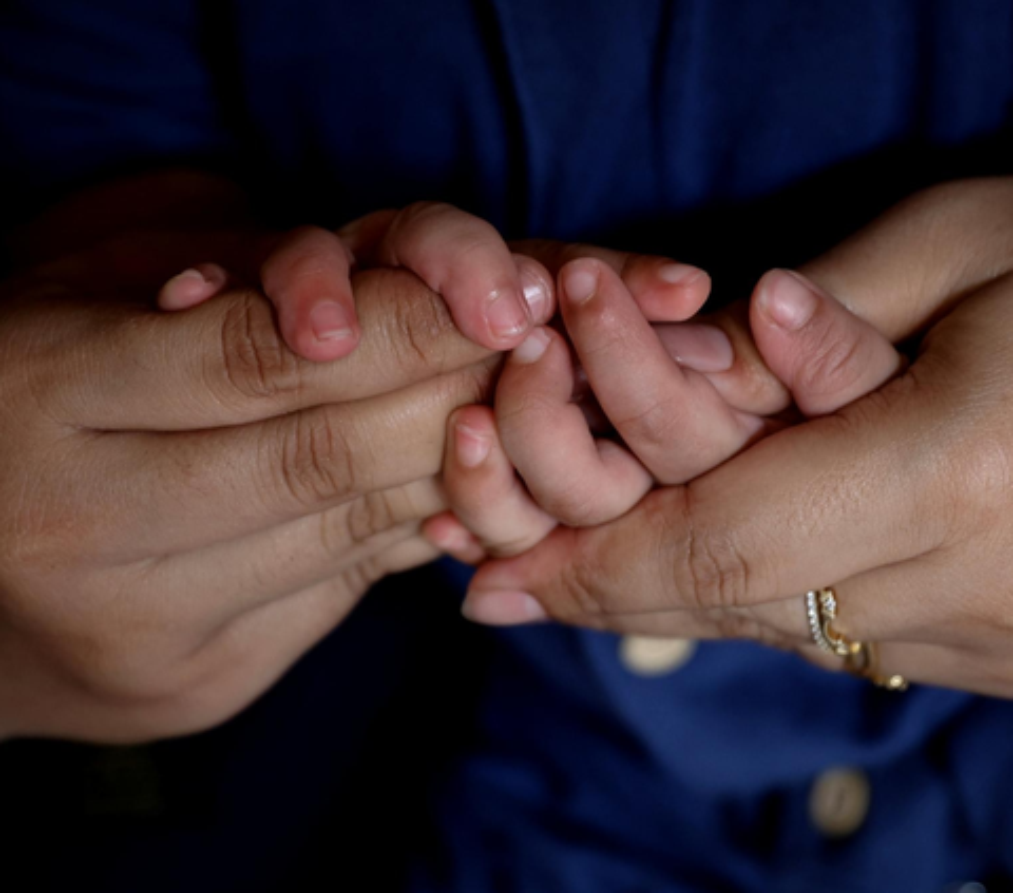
Prompt: So how far away from us is the gold ring in this picture, in cm?
Response: 23.1

